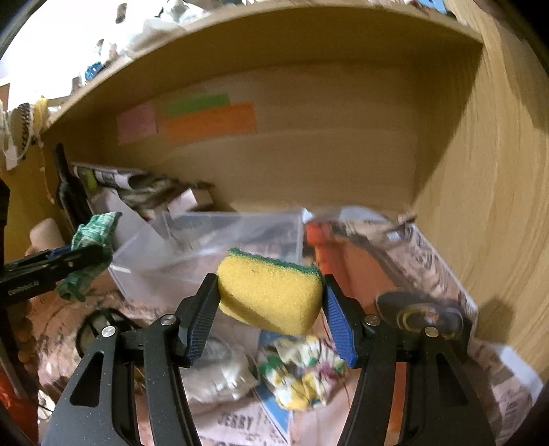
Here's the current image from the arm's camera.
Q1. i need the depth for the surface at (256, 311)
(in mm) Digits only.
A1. 103

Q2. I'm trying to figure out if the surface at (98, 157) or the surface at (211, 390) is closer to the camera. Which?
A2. surface at (211, 390)

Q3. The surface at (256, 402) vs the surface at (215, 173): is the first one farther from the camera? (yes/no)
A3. no

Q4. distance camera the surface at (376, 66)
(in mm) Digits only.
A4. 258

